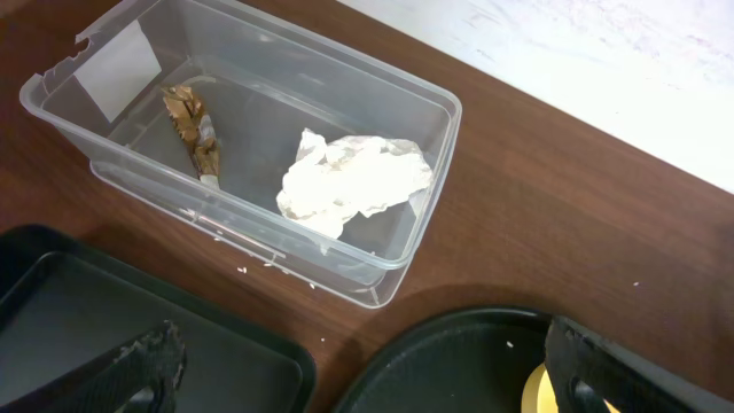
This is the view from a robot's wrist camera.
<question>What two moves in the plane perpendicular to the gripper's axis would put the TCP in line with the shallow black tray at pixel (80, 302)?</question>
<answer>The gripper should go 240 millimetres to the left and 135 millimetres down.</answer>
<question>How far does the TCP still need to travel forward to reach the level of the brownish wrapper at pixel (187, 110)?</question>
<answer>321 millimetres or so.</answer>
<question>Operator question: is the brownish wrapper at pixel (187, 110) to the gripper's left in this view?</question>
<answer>yes</answer>
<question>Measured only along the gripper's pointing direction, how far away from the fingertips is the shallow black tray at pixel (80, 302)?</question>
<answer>171 millimetres forward.</answer>
